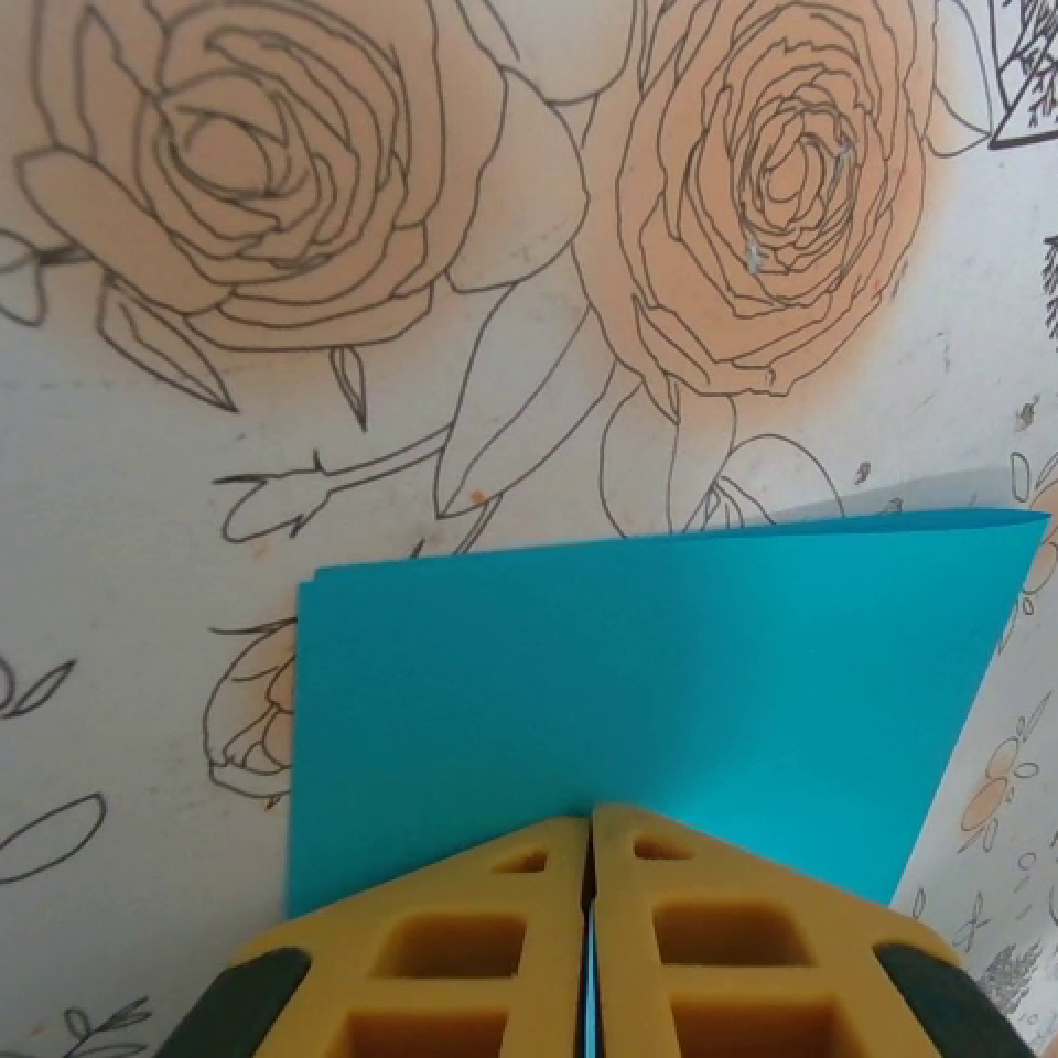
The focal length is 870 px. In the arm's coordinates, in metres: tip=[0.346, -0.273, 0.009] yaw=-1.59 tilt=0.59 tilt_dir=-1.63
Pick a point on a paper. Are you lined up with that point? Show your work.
Paper: at (759, 684)
Where the gripper would land: (583, 847)
Gap right in the picture ≈ 0.023 m
Gap up in the picture ≈ 0.014 m
Picture right, in the arm's axes = (cos(yaw), sin(yaw)) = (cos(-1.59), sin(-1.59)) = (-0.019, -1.000)
Picture up, in the arm's axes = (-sin(yaw), cos(yaw)) = (1.000, -0.019)
Move = gap right × picture right + gap up × picture up = 0.023 × (-0.019, -1.000) + 0.014 × (1.000, -0.019) = (0.014, -0.023) m
Target = tip + move = (0.346, -0.273) + (0.014, -0.023) = (0.360, -0.296) m
Distance to move = √(0.014² + (-0.023)²) = 0.027 m
Lined up (within 0.02 m)? 0.027 ≥ 0.02, so no
